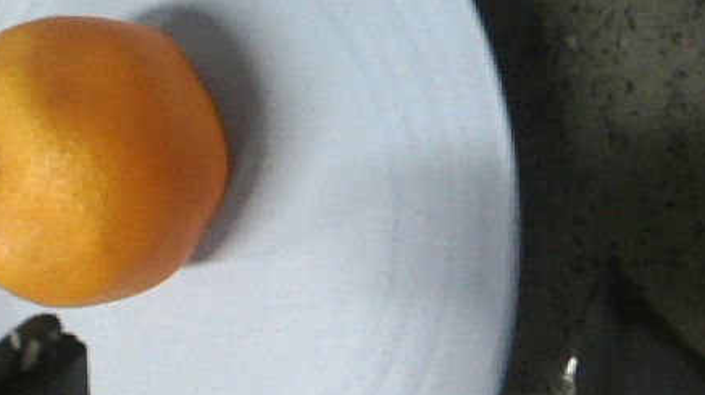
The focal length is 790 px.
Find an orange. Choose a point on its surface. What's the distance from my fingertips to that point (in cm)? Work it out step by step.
Where the fingertips would meet: pixel (329, 366), depth: about 11.7 cm
Orange: pixel (83, 152), depth: about 17.4 cm
Ahead = object depth - fingertip depth = 17.4 - 11.7 = 5.7 cm
Right of the fingertips: about -5.3 cm
Down from the fingertips: about -3.1 cm
Straight-line distance = sqrt(ahead^2 + right^2 + down^2) = sqrt(5.7^2 + (-5.3)^2 + (-3.1)^2) = 8.4 cm
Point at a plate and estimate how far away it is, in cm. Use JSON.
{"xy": [294, 394], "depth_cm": 21.0}
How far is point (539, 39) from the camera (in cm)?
17.9
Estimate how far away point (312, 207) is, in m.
0.208
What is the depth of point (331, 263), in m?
0.205
